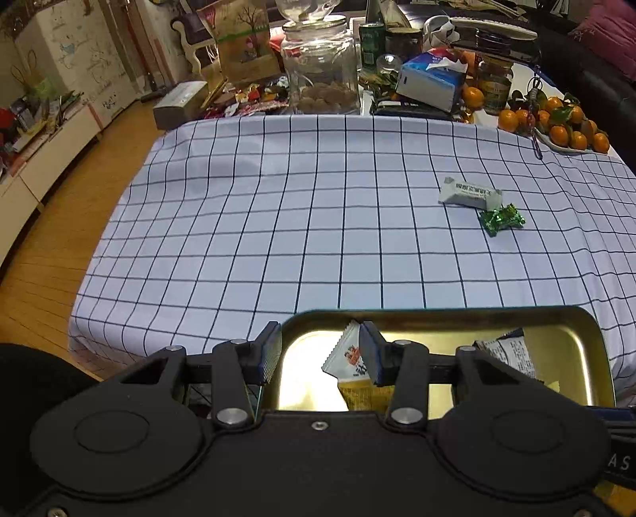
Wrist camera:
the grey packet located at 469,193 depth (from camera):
32 cm.
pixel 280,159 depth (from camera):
41 cm.
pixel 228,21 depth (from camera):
49 cm.
